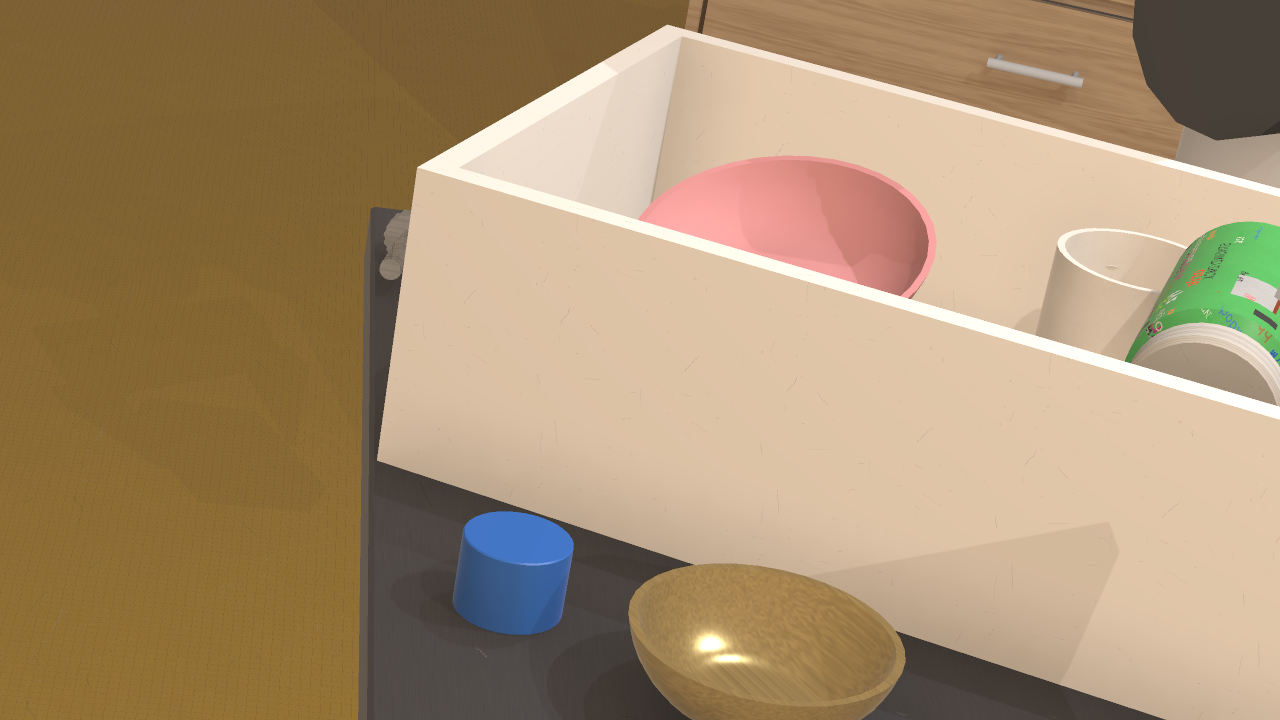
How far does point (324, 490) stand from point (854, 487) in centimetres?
169.4

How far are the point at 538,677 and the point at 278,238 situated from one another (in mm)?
2344

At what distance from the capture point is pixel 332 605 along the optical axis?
237.8 cm

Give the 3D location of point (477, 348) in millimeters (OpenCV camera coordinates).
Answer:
(-60, -4, 976)

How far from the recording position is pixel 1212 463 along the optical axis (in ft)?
2.906

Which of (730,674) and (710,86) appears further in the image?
(710,86)

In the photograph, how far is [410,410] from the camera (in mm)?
995

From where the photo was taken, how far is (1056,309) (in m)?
1.045

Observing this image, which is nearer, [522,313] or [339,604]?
[522,313]

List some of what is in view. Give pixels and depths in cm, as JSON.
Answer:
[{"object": "bowl", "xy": [762, 645], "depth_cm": 90.6}]

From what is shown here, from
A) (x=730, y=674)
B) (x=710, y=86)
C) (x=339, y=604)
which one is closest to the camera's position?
(x=730, y=674)

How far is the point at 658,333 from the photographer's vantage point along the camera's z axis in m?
0.946

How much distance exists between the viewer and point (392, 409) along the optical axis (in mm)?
998

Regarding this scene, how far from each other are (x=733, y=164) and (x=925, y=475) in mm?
185

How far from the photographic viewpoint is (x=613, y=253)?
0.943 meters

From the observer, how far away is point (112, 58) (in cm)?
369.2

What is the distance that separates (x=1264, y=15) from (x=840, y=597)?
1.226 feet

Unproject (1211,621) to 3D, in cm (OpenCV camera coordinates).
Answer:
(19.6, 9.0, 90.4)
